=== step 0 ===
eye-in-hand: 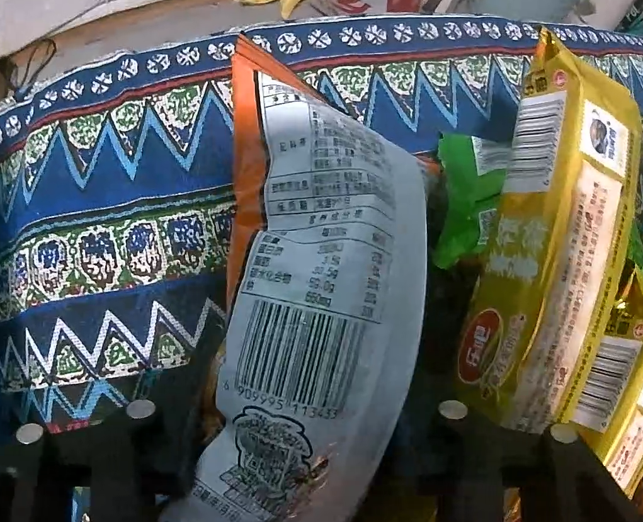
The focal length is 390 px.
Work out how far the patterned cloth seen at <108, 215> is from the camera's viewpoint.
About 12.6 cm.
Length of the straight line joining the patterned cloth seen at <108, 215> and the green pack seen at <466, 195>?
About 13.1 cm.
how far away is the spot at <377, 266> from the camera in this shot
About 8.2 cm.
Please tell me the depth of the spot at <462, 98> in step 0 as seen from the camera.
About 16.7 cm.
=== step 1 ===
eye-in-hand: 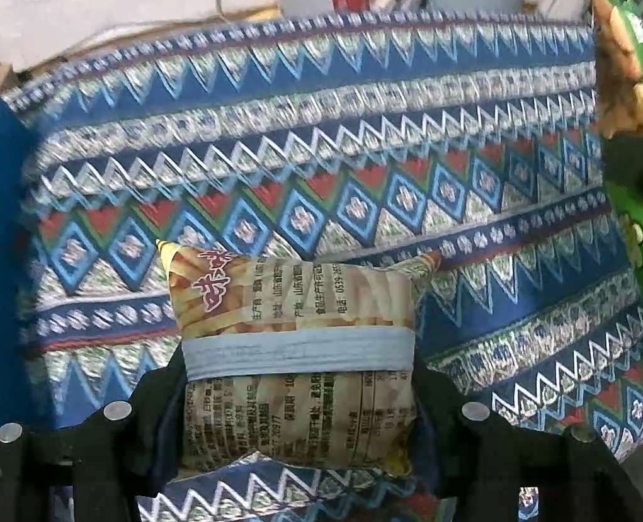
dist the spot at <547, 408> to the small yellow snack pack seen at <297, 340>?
About 20.0 cm.
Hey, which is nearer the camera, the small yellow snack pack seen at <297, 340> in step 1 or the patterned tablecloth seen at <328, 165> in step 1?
The small yellow snack pack.
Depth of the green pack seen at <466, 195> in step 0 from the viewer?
About 13.0 cm.
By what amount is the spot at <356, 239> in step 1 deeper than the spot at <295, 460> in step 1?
About 15.8 cm.
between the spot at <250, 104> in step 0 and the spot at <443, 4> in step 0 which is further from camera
The spot at <443, 4> in step 0.
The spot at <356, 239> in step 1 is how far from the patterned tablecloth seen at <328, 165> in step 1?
About 5.6 cm.
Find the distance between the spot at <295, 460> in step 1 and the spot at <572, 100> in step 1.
About 39.4 cm.
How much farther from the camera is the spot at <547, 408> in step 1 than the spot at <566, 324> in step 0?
11.4 cm.
